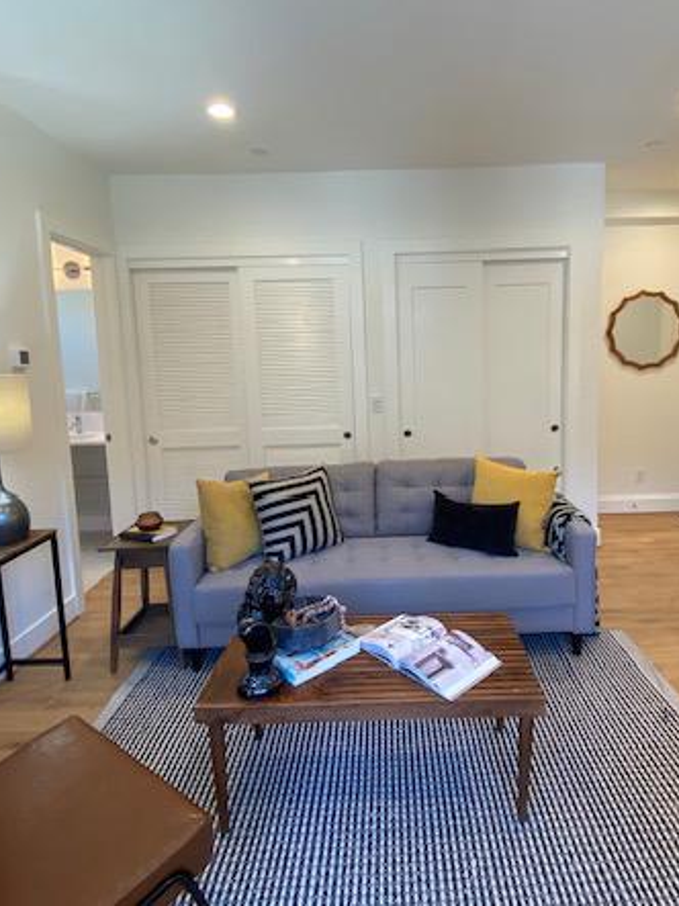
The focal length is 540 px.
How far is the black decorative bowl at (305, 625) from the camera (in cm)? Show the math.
Opposite edges: (274, 626), (344, 626)
Real size ≈ 22.8 cm
Size in the image = 344 − 274 = 70 px
Depth = focal length × real size ÷ size in the image = 540 × 22.8 ÷ 70 = 175.9 cm
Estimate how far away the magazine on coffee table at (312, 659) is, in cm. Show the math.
Opposite edges: (280, 673), (360, 644)
Real size ≈ 27.1 cm
Size in the image = √((360 − 280)² + (673 − 644)²) = 85 px
Depth = focal length × real size ÷ size in the image = 540 × 27.1 ÷ 85 = 172.2 cm
